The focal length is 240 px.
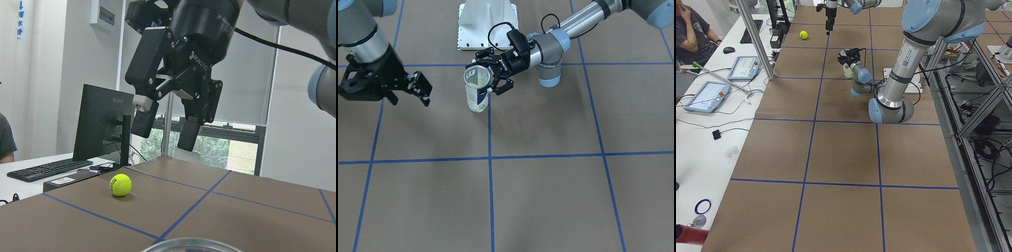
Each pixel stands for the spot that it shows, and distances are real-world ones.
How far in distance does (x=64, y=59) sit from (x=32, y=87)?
0.45 m

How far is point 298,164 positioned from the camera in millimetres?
2159

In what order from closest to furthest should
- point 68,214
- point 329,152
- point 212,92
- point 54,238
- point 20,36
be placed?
point 212,92 → point 54,238 → point 68,214 → point 329,152 → point 20,36

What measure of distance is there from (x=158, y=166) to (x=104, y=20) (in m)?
2.04

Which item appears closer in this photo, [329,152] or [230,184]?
[230,184]

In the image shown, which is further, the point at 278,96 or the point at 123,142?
the point at 278,96

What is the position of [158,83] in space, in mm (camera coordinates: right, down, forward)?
(-10, -46, 259)

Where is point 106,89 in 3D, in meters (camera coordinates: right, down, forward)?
(-0.279, -0.169, 1.112)

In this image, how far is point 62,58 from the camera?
2233mm

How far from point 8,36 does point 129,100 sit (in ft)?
6.06

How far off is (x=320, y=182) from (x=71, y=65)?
8.183 feet

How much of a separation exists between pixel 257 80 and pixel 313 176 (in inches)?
39.19

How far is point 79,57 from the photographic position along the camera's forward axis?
2415 mm

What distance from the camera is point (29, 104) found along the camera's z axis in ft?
7.89

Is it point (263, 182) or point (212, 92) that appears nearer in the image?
point (212, 92)

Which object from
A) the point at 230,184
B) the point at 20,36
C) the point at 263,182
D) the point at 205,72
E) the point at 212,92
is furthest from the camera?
the point at 20,36

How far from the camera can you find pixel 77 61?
2.39 metres

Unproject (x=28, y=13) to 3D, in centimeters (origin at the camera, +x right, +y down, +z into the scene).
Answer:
(-128.2, -104.6, 222.9)

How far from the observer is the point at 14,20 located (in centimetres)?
233.5

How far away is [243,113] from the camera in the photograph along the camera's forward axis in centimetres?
244.1

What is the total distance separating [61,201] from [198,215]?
15.12 inches

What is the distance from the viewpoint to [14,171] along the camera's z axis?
1.19 m

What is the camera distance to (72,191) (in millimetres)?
758
